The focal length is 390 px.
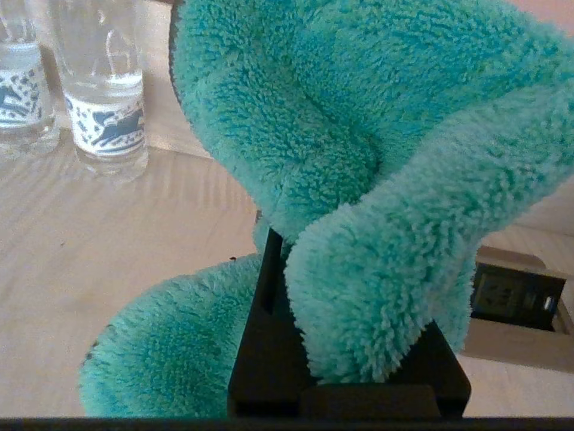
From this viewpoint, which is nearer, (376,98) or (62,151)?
(376,98)

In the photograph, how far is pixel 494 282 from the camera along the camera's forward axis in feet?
1.132

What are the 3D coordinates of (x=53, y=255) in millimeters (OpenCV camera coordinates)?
(-178, 30, 296)

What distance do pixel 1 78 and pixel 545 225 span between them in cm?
57.8

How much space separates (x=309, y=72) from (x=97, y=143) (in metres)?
0.283

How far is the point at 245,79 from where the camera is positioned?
92 mm

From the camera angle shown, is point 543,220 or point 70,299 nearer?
point 70,299

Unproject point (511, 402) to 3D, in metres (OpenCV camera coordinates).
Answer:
(0.175, 0.146, 0.294)

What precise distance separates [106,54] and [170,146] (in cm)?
11.8

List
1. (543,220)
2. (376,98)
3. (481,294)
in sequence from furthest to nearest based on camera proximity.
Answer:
(543,220)
(481,294)
(376,98)

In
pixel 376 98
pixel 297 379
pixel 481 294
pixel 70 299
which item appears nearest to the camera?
pixel 297 379

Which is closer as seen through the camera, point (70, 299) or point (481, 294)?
point (70, 299)

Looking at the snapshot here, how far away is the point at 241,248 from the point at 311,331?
0.270 meters

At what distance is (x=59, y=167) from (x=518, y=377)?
0.441m

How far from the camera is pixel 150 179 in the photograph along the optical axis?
371 millimetres

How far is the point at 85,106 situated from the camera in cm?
30.8

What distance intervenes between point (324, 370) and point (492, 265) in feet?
1.087

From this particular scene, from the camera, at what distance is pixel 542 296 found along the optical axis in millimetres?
351

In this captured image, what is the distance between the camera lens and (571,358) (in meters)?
0.336

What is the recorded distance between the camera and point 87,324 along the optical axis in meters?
0.264

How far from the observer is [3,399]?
224 mm

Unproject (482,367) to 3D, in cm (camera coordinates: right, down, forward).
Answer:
(16.0, 12.5, 31.0)

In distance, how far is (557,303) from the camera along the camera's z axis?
35.3 cm
